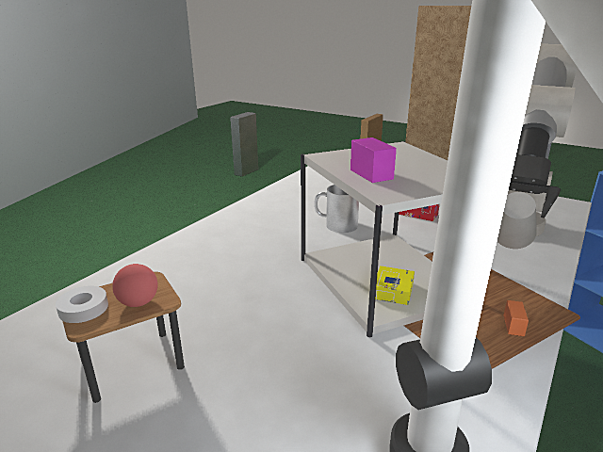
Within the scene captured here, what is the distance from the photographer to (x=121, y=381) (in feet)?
2.503

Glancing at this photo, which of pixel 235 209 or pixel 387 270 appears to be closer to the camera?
pixel 387 270

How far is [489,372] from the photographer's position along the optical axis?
0.538 m

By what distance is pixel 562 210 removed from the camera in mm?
1381

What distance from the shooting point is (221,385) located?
29.71 inches

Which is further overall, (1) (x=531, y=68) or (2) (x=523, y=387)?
(2) (x=523, y=387)

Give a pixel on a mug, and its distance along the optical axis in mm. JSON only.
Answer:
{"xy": [339, 210], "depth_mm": 1227}

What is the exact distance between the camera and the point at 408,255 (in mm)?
1102

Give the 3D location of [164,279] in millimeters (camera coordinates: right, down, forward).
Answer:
(-236, 92, 802)

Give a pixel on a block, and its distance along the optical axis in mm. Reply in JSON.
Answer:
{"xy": [515, 318], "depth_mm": 848}

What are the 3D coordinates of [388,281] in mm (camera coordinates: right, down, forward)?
(177, 112, 945)

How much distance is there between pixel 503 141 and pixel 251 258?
797 millimetres

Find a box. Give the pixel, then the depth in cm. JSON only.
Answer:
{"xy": [373, 159], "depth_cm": 82.8}

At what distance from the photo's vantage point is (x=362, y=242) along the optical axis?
45.82 inches

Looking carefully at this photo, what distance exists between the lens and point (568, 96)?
983 millimetres

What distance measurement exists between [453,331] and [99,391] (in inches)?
21.56

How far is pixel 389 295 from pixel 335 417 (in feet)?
0.985

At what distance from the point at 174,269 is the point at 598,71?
0.957 metres

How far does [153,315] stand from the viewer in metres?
0.713

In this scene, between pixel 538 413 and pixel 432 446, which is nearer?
pixel 432 446
